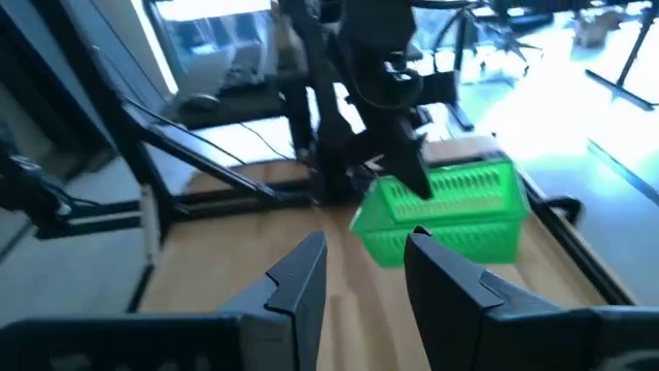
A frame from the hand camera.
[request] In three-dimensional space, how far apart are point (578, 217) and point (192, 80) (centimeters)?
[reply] Approximately 114 centimeters
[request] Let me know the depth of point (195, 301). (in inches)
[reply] Approximately 22 inches
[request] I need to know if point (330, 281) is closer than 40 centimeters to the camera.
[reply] No
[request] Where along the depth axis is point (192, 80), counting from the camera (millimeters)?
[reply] Approximately 1122 millimeters
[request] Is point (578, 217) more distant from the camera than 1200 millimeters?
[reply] No
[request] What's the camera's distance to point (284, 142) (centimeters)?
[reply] Approximately 96 centimeters
